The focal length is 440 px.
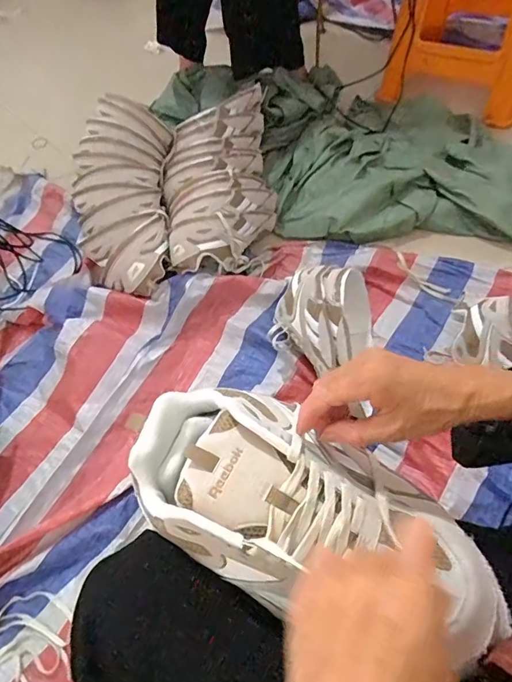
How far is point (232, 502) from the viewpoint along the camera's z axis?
30.8 centimetres

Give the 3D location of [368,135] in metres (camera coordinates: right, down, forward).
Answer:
(0.277, -0.505, 1.088)

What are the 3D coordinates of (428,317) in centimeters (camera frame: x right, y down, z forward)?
(33.6, -4.5, 86.2)

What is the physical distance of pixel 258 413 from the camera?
34.4cm

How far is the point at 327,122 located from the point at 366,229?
1.157 feet

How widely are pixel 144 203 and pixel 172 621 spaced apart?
30.13 inches

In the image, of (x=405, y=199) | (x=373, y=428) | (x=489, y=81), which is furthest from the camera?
(x=489, y=81)

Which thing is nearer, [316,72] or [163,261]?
[163,261]

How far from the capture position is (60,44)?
59.45 inches

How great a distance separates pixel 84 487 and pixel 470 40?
63.43 inches

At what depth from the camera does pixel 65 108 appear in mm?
1441

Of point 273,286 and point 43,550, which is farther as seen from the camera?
point 273,286

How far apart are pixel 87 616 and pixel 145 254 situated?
664 mm

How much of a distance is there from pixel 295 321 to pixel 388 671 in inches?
24.27

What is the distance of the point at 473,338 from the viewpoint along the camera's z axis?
69.7cm

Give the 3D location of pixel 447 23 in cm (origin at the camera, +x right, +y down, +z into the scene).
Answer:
(56.8, -94.1, 130.7)

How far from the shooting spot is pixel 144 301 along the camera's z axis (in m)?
0.89

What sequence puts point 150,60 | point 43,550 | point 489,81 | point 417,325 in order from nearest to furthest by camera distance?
point 43,550 < point 417,325 < point 489,81 < point 150,60

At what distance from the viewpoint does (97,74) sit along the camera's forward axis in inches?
56.91

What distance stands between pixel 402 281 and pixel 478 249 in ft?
0.60

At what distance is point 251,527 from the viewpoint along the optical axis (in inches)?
12.03

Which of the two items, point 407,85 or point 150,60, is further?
point 150,60

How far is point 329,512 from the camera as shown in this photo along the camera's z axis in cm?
30.8
